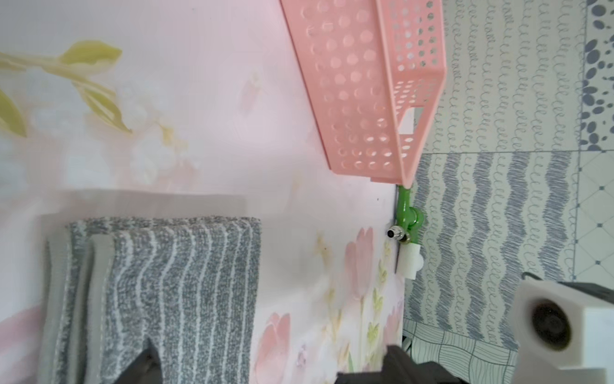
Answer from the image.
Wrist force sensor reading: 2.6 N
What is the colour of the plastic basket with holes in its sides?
The basket is pink.
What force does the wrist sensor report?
2.6 N
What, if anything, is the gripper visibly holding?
Nothing visible
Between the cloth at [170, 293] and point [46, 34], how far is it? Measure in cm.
approx. 13.1 centimetres
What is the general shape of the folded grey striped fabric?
Roughly rectangular
